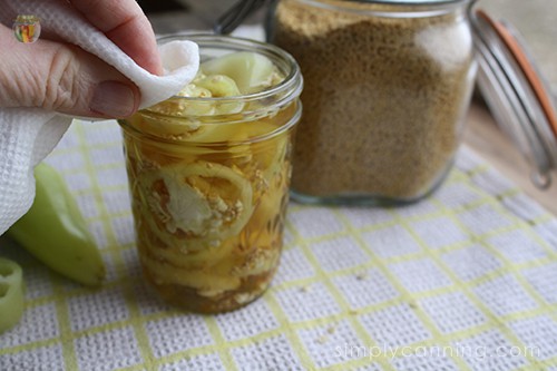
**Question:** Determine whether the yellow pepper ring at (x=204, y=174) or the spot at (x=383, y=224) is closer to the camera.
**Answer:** The yellow pepper ring at (x=204, y=174).

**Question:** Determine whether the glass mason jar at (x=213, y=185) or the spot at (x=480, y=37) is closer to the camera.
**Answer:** The glass mason jar at (x=213, y=185).

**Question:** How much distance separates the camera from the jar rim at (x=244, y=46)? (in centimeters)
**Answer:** 40.4 cm.

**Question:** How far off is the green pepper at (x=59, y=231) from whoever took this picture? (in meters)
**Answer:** 0.392 m.

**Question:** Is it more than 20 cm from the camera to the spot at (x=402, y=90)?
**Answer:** Yes.

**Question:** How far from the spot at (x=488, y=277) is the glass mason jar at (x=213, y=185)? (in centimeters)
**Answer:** 14.2 cm.

